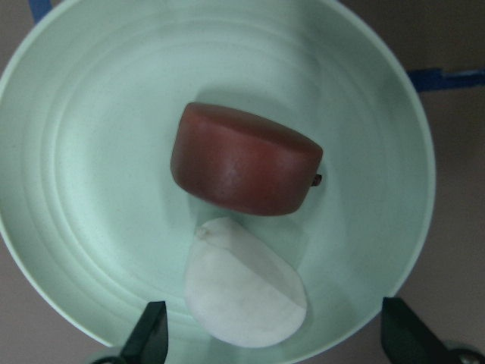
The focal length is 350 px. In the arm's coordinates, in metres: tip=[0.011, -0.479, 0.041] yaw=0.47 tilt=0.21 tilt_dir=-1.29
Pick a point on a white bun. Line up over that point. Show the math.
White bun: at (244, 296)
Going straight down, the gripper lands at: (271, 297)
Offset right in the image ~ -0.013 m
Offset up in the image ~ 0.002 m
Image right, in the arm's axes = (cos(yaw), sin(yaw)) = (cos(0.47), sin(0.47)) = (0.892, 0.453)
Image up, in the arm's axes = (-sin(yaw), cos(yaw)) = (-0.453, 0.892)
Move = offset right * image right + offset up * image up = -0.013 * (0.892, 0.453) + 0.002 * (-0.453, 0.892) = (-0.013, -0.004) m
Goal = tip + move = (0.011, -0.479) + (-0.013, -0.004) = (-0.002, -0.483) m
Length of the move = sqrt((-0.013)**2 + (-0.004)**2) = 0.014 m
Already lined up (within 0.02 m)? 0.014 < 0.02, so yes
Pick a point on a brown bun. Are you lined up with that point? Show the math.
Brown bun: at (242, 159)
Going straight down, the gripper lands at: (271, 297)
Offset right in the image ~ -0.011 m
Offset up in the image ~ 0.073 m
Image right, in the arm's axes = (cos(yaw), sin(yaw)) = (cos(0.47), sin(0.47)) = (0.892, 0.453)
Image up, in the arm's axes = (-sin(yaw), cos(yaw)) = (-0.453, 0.892)
Move = offset right * image right + offset up * image up = -0.011 * (0.892, 0.453) + 0.073 * (-0.453, 0.892) = (-0.043, 0.060) m
Goal = tip + move = (0.011, -0.479) + (-0.043, 0.060) = (-0.032, -0.419) m
Length of the move = sqrt((-0.043)**2 + 0.060**2) = 0.074 m
Lined up (within 0.02 m)? 0.074 >= 0.02, so no
